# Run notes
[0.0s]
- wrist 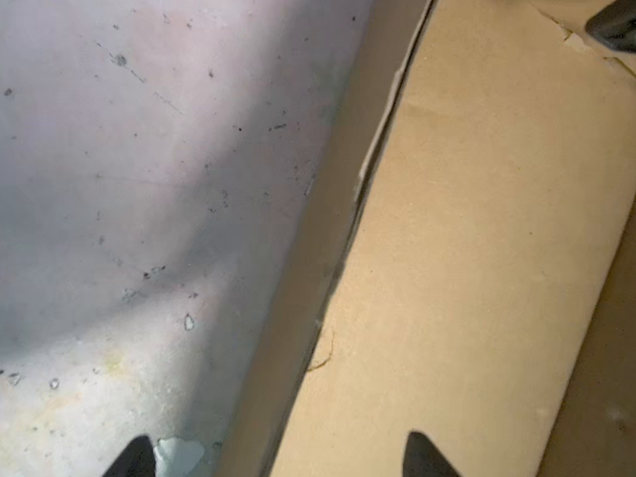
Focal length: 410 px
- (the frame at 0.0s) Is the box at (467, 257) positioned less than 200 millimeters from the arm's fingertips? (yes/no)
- Yes
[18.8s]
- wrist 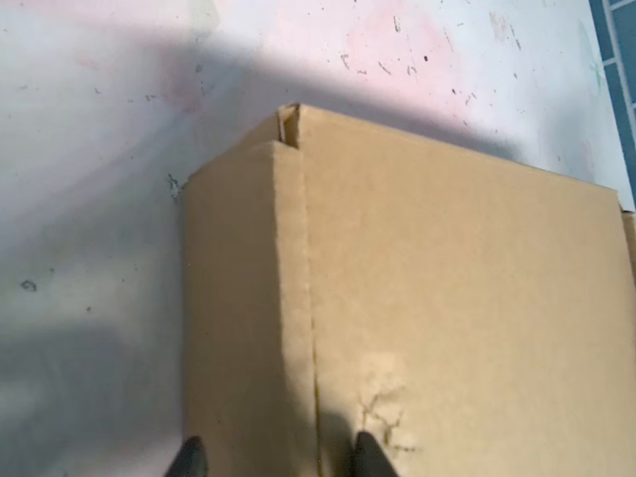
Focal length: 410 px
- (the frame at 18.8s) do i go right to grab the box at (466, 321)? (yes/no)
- Yes
